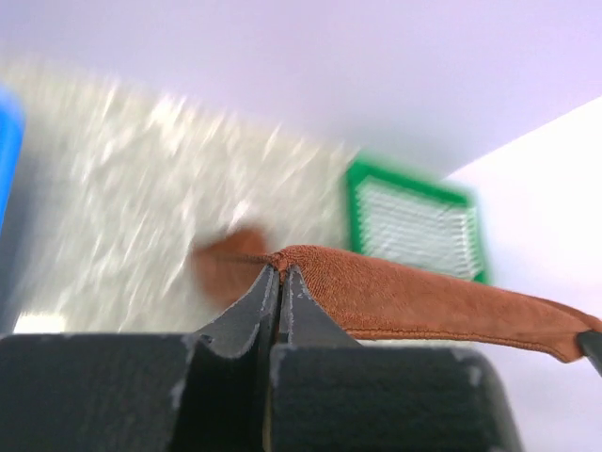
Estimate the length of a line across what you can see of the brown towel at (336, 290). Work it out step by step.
Physical span ≈ 47.0 cm
Edges: (192, 257), (578, 346)
Span in pixels = √((578 - 192)² + (346 - 257)²) = 396 px
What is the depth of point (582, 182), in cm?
69.9
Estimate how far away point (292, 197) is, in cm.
69.6
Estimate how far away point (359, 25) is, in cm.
50.3
